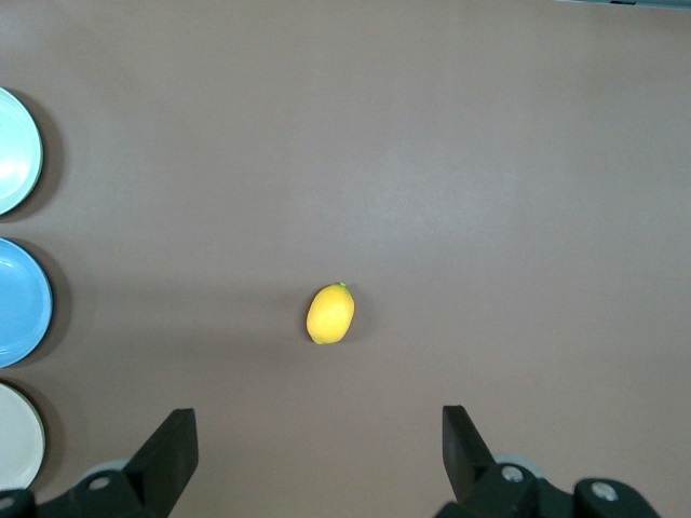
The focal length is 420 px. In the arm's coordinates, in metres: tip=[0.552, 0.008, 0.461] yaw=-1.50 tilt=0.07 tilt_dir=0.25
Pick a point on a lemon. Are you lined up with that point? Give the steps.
Lemon: pixel (329, 317)
Where the gripper would land: (341, 289)
Gap right in the picture ≈ -0.016 m
Gap up in the picture ≈ -0.037 m
Picture right, in the arm's axes = (cos(yaw), sin(yaw)) = (cos(-1.50), sin(-1.50)) = (0.071, -0.997)
Picture up, in the arm's axes = (-sin(yaw), cos(yaw)) = (0.997, 0.071)
Move = gap right × picture right + gap up × picture up = -0.016 × (0.071, -0.997) + (-0.037) × (0.997, 0.071) = (-0.038, 0.013) m
Target = tip + move = (0.552, 0.008) + (-0.038, 0.013) = (0.514, 0.021) m
Length of the move = √((-0.038)² + 0.013²) = 0.040 m
Lined up (within 0.02 m)? 0.040 ≥ 0.02, so no
